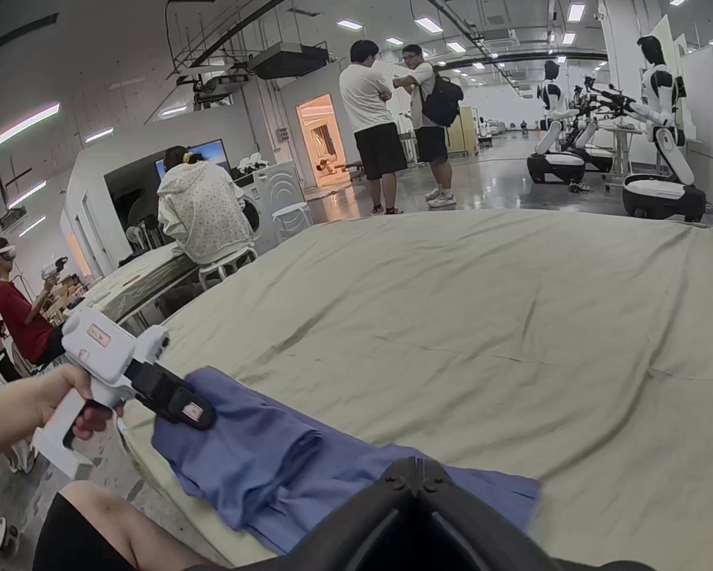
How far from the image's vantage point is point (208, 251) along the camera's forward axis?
154.6cm

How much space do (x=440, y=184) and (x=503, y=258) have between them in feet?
8.733

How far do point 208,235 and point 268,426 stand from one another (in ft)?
4.717

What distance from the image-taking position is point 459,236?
2.758 ft

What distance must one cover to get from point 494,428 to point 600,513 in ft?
0.487

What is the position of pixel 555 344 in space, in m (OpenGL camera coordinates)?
(0.278, -0.077, -0.364)

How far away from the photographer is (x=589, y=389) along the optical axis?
27.7 centimetres

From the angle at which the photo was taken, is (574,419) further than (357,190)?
No

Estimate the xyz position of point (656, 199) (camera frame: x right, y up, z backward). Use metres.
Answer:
(2.137, 0.761, -1.482)

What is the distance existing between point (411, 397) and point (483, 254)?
18.00 inches

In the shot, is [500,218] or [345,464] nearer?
[345,464]

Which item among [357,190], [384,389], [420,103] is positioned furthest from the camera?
[357,190]

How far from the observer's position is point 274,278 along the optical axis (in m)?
0.940

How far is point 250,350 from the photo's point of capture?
0.591m

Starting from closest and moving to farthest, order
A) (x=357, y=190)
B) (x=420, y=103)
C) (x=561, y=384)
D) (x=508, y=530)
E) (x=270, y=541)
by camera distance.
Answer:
(x=508, y=530) → (x=270, y=541) → (x=561, y=384) → (x=420, y=103) → (x=357, y=190)

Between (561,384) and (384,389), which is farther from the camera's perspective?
(384,389)

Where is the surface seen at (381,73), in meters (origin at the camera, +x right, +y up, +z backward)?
(0.132, 1.838, -2.292)

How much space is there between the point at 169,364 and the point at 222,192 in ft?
3.662

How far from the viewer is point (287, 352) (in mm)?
544

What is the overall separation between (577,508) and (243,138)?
8.822m

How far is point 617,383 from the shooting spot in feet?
0.873

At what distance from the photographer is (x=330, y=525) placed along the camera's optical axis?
6.7 centimetres

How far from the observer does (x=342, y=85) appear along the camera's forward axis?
240.1cm
